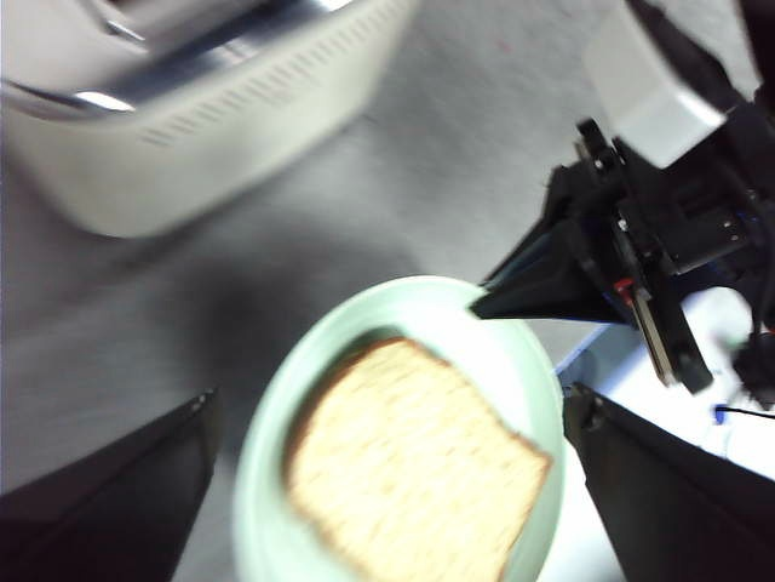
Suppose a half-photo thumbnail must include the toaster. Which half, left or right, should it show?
left
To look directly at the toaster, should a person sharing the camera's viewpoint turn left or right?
left
